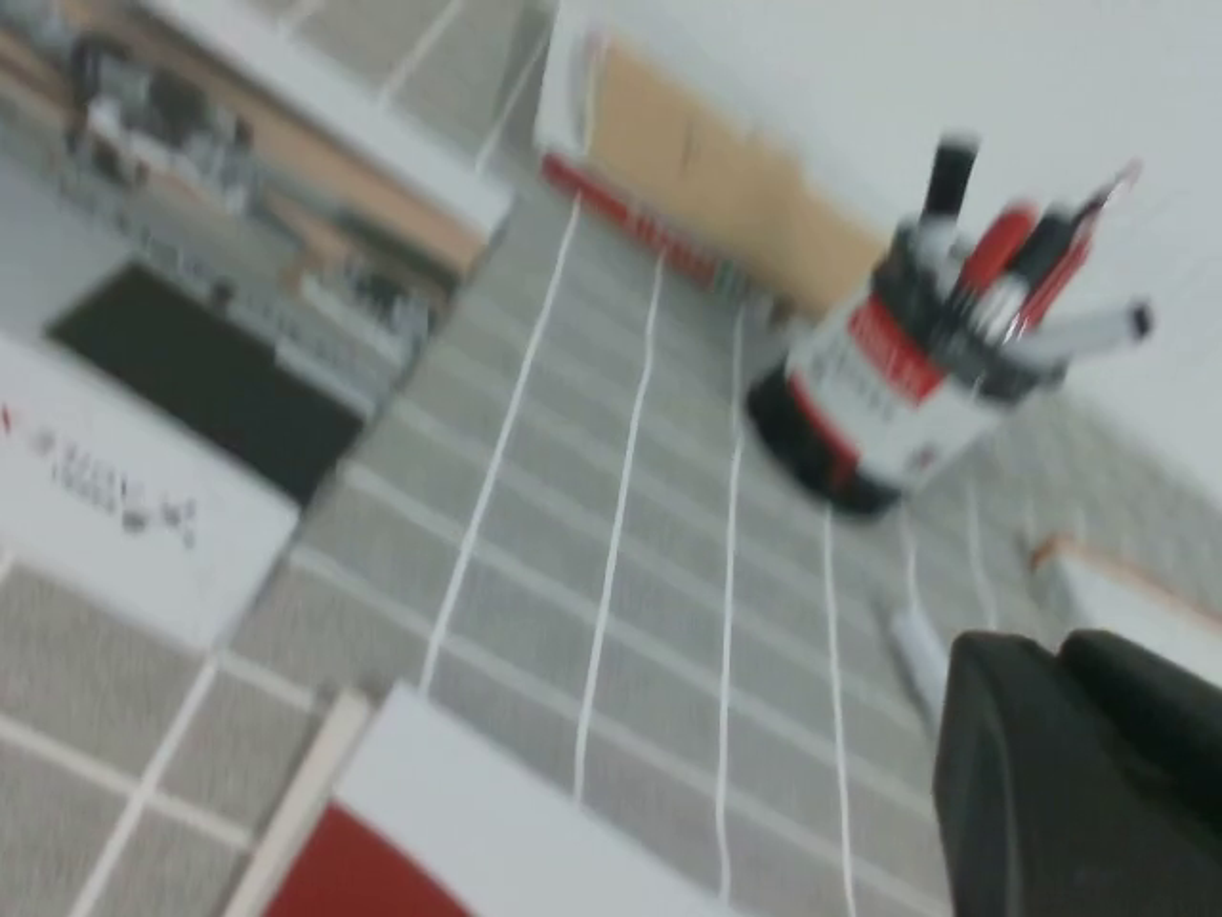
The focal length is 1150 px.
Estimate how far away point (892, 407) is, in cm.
46.3
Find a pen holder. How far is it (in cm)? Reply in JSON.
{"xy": [892, 386], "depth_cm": 46.0}
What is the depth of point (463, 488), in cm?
36.0
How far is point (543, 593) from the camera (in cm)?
35.0
